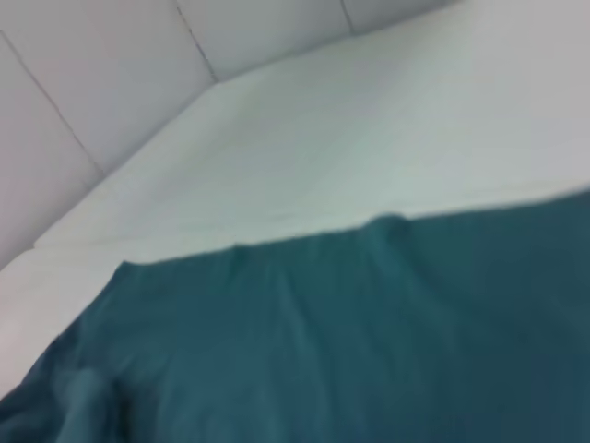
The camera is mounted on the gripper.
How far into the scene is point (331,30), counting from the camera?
1.126 metres
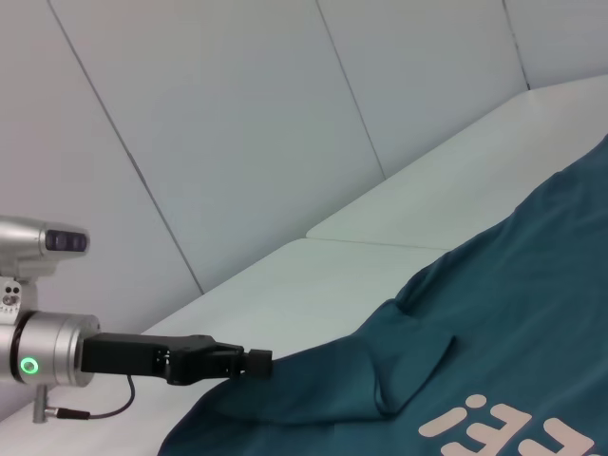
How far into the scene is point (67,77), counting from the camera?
0.774 metres
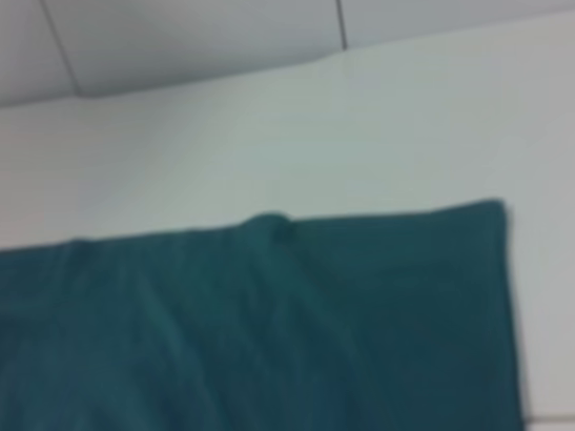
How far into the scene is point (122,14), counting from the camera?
0.847 metres
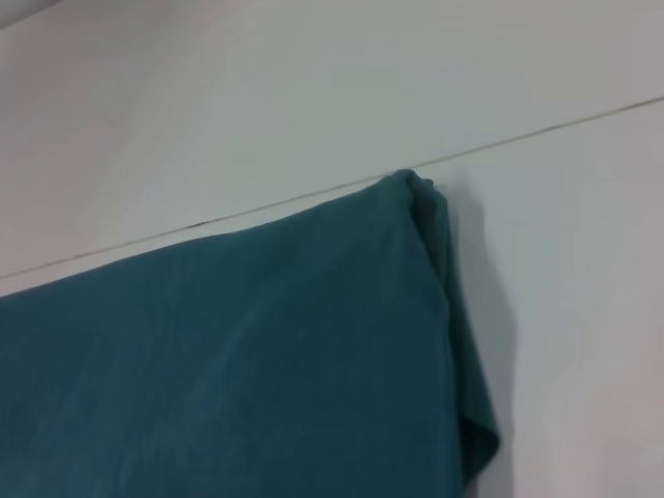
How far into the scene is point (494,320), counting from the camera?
0.302 metres
